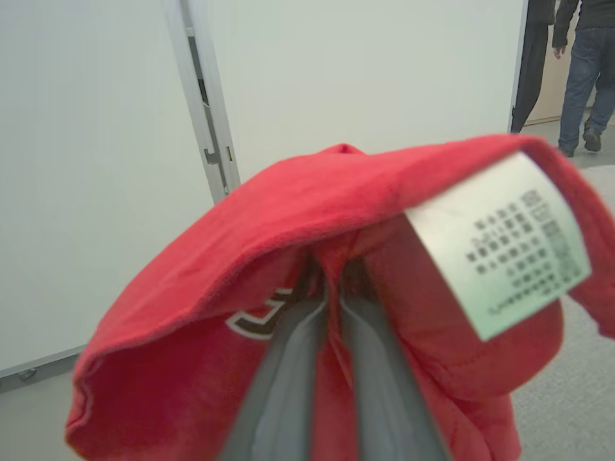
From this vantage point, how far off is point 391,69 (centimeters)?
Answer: approximately 84.3 cm
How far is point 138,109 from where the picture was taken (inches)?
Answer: approximately 27.2 in
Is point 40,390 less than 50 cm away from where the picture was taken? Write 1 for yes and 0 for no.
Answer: 0
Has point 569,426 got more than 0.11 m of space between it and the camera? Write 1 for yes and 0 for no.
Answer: 1
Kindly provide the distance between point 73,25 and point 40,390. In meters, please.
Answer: approximately 0.825 m
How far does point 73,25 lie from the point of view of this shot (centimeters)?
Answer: approximately 59.9 cm
